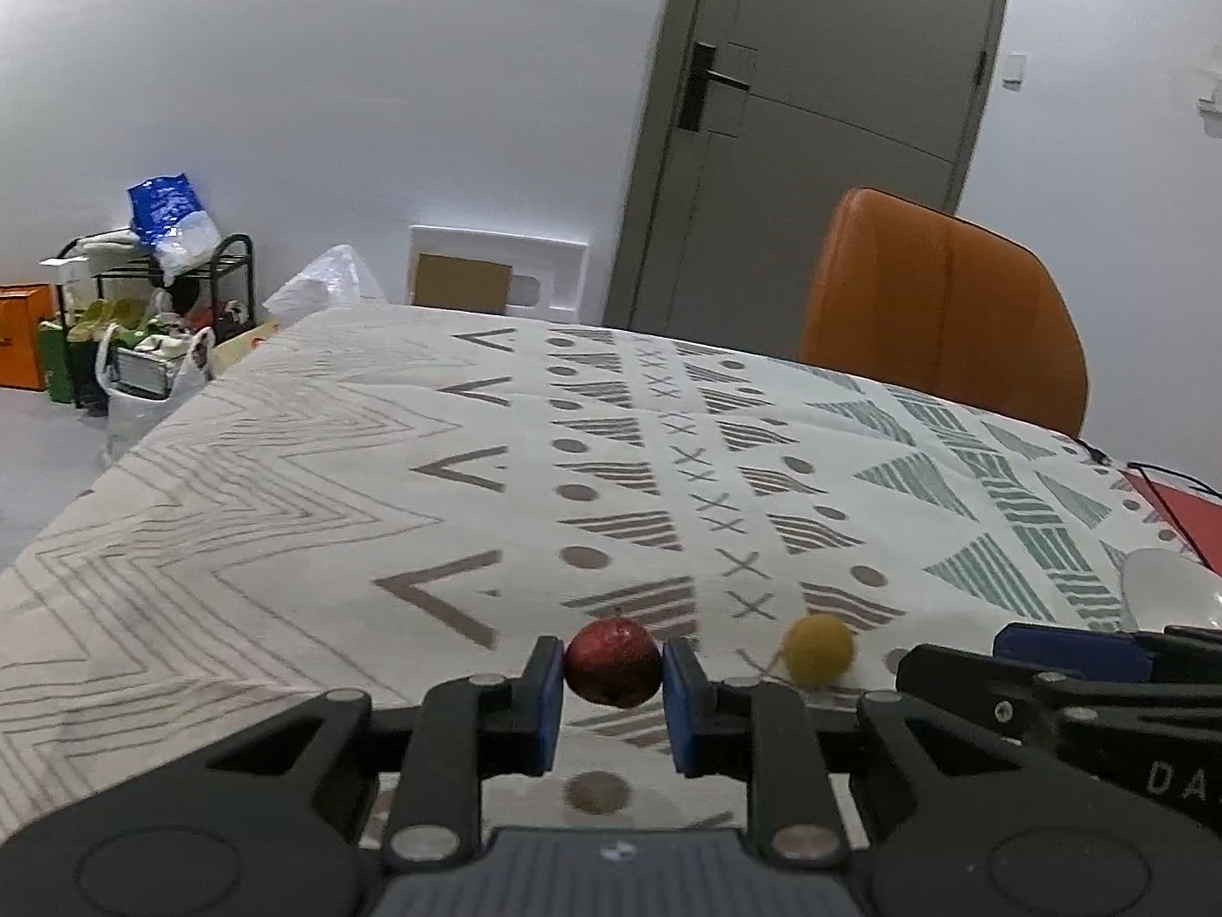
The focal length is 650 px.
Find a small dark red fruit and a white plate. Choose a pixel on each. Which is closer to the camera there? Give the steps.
Small dark red fruit: pixel (611, 658), depth ≈ 14.1 cm
White plate: pixel (1169, 587), depth ≈ 27.3 cm
Depths: 14.1 < 27.3
Answer: small dark red fruit
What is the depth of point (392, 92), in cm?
131.0
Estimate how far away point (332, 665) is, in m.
0.184
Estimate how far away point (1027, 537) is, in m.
0.335
